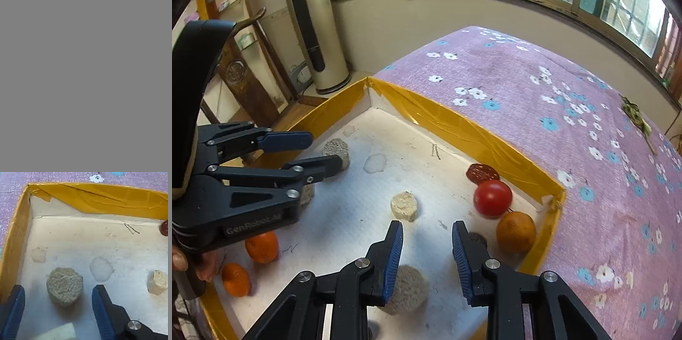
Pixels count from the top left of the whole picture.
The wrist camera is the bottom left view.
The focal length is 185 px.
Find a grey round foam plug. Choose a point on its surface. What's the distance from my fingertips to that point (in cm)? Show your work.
Where the fingertips would meet: at (56, 289), depth ~ 13.1 cm
Grey round foam plug: at (65, 286), depth ~ 13.5 cm
Ahead = object depth - fingertip depth = 13.5 - 13.1 = 0.4 cm
Right of the fingertips ~ 0.6 cm
Down from the fingertips ~ -0.1 cm
Total distance = sqrt(ahead**2 + right**2 + down**2) = sqrt(0.4**2 + 0.6**2 + (-0.1)**2) = 0.7 cm
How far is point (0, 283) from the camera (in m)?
0.112
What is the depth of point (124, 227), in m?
0.186
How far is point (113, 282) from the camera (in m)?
0.154
